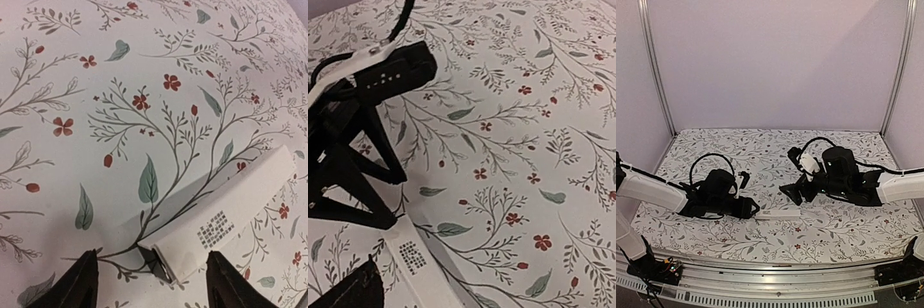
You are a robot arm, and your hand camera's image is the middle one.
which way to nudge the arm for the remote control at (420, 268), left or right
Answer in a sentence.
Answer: In this image, the remote control at (420, 268) sits on the gripper's left.
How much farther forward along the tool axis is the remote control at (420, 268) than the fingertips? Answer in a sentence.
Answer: The approach-axis offset between the TCP and the remote control at (420, 268) is 0.081 metres.
